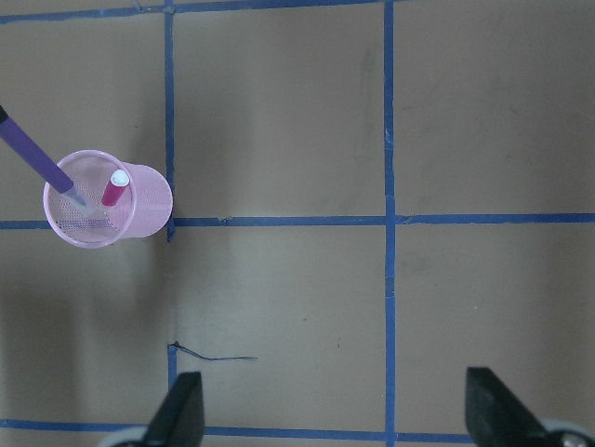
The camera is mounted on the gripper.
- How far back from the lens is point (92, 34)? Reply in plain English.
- Around 49.3 centimeters.
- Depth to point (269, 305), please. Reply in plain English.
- That's 48.7 centimeters.
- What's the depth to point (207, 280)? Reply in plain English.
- I'd estimate 49.2 centimeters.
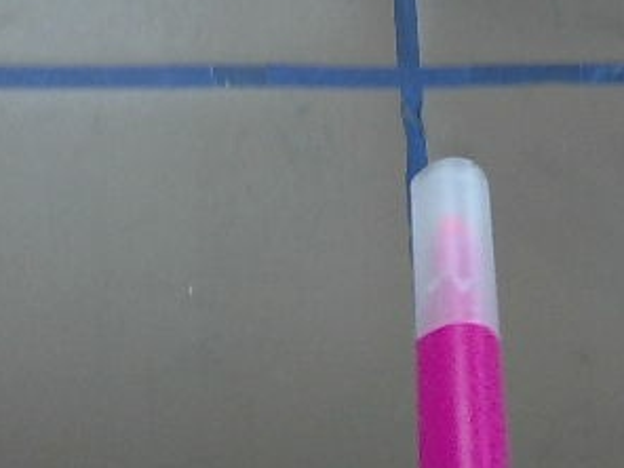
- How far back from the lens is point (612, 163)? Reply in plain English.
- Around 42.5 centimeters.
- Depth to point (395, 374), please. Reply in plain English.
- That's 40.0 centimeters.
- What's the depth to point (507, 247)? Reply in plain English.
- I'd estimate 41.4 centimeters.
